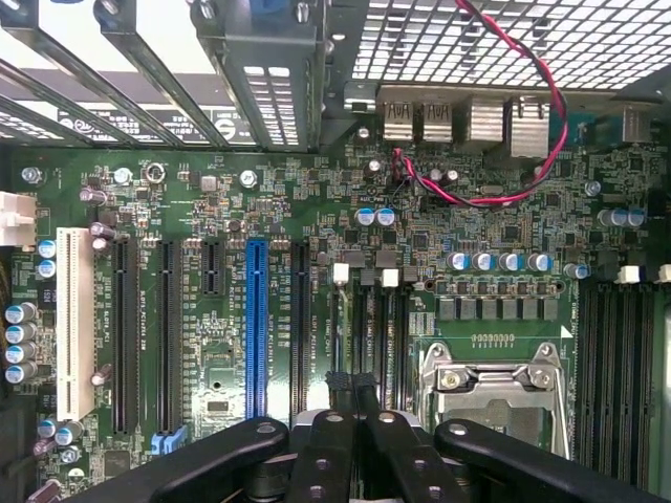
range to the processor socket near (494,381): 0.201 m.
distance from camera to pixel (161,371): 0.195 m.
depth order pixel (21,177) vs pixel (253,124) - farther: Pixel (21,177).
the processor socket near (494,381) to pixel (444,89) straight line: 0.138 m.
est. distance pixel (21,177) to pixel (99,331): 0.081 m.
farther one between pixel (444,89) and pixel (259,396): Pixel (259,396).
